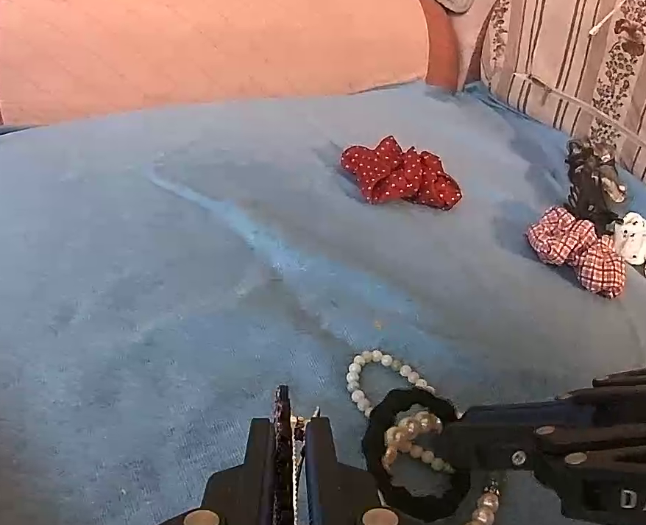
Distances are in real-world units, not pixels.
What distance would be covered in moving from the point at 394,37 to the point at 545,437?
2.167 ft

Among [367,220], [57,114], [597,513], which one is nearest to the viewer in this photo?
[597,513]

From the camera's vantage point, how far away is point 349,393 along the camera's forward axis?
207 mm

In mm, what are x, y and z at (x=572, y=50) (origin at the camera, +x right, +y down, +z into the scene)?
(395, -344, 580)

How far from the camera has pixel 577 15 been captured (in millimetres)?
552

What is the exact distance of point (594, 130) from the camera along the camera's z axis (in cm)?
59.3

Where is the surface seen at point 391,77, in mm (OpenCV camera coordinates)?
(109, -291, 665)

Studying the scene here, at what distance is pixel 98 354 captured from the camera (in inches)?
7.68

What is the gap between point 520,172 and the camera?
1.574 ft

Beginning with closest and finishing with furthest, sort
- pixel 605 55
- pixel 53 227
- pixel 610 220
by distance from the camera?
pixel 53 227, pixel 610 220, pixel 605 55

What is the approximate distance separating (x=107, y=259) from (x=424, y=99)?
0.537 m

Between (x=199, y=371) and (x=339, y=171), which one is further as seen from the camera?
(x=339, y=171)

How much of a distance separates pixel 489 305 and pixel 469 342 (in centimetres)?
4.4

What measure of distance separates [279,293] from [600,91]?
2.026ft

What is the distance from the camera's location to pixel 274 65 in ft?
1.841

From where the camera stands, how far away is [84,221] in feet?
0.913

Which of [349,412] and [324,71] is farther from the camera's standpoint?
[324,71]

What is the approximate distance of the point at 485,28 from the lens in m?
0.706

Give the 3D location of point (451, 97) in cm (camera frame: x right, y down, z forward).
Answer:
(20.9, -27.0, 68.2)

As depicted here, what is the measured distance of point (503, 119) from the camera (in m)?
0.639

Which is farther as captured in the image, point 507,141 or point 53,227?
point 507,141

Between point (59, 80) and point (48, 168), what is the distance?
17.3 centimetres

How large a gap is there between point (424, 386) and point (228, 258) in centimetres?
13.8
